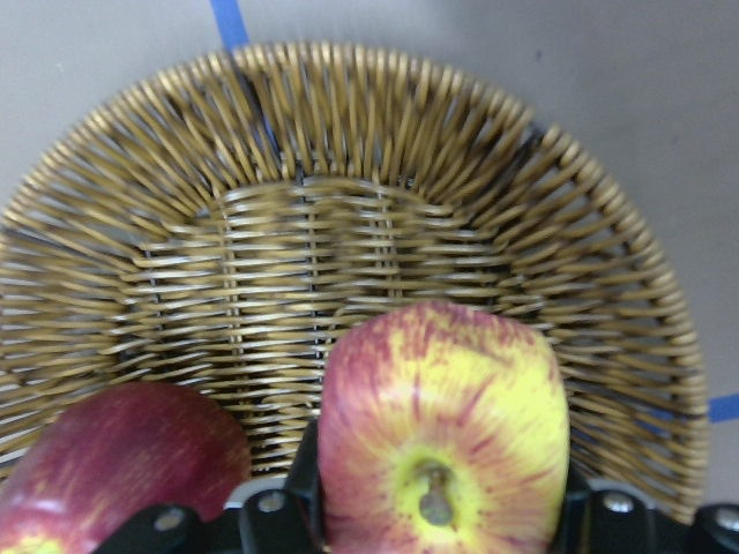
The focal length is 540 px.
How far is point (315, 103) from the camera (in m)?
0.168
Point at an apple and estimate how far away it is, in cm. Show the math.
Location: (445, 421)
Edges: (319, 427), (568, 427)
Size in pixels = 568 - 319 = 249 px
Physical size ≈ 5.5 cm
Distance = focal length * physical size / size in pixels = 540 * 5.5 / 249 = 11.9 cm
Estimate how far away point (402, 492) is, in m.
0.117
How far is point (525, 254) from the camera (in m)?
0.187
